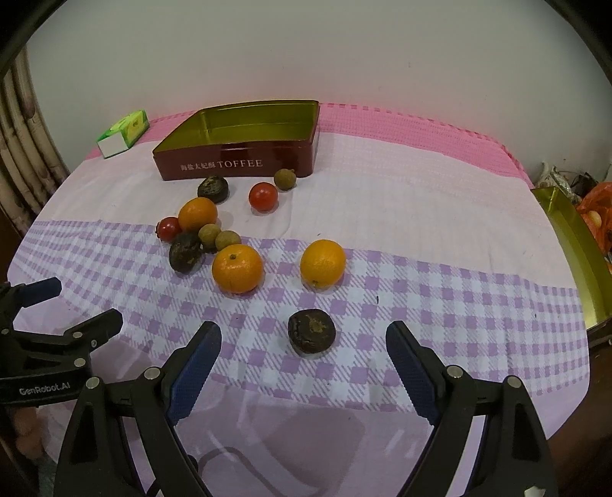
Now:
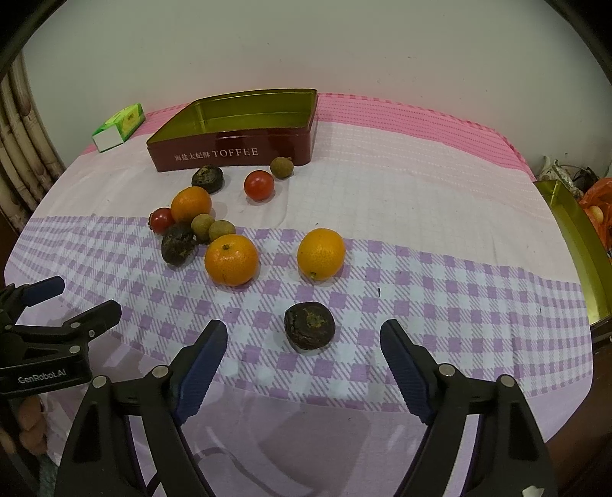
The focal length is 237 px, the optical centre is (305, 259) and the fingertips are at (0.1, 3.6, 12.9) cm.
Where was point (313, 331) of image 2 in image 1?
[315, 335]
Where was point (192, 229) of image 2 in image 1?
[199, 238]
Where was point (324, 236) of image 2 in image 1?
[326, 246]
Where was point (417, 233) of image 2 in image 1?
[416, 241]
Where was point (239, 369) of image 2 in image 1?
[245, 371]
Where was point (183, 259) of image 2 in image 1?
[190, 266]
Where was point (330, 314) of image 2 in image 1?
[331, 320]
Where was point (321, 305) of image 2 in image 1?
[323, 312]
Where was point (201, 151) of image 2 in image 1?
[206, 161]
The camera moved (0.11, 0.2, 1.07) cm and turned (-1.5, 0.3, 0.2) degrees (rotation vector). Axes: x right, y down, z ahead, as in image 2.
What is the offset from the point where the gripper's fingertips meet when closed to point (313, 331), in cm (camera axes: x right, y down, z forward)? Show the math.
In image 1: (315, 335)
Lens distortion: small
Corrected for the turn = (315, 335) rotated by (1.5, -0.3, -0.2) degrees = (314, 328)
Shift in y = 328 - 331 = -3 px, too small to triangulate
Estimated depth ~ 14.4 cm
Right of the camera = (x - centre x) * depth / focal length = (313 - 305) * 14.4 / 237 = 0.5 cm
Down from the camera = (y - centre y) * depth / focal length = (331 - 259) * 14.4 / 237 = 4.4 cm
From the fingertips = (right, down, depth) - fingertips = (0.5, 4.4, 14.4) - (0.1, 3.6, 12.9) = (0.4, 0.8, 1.5) cm
Between the fingers? maybe
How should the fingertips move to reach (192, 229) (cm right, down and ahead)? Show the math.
In image 1: (199, 238)
Lens distortion: small
Corrected for the turn = (199, 238) rotated by (1.5, -0.3, -0.2) degrees = (197, 232)
Shift in x = 197 - 192 = 5 px, too small to triangulate
Estimated depth ~ 19.6 cm
Right of the camera ~ -10.3 cm
Down from the camera ~ -2.7 cm
From the fingertips = (right, down, depth) - fingertips = (-10.3, -2.7, 19.6) - (0.1, 3.6, 12.9) = (-10.4, -6.3, 6.7) cm
Between the fingers? no
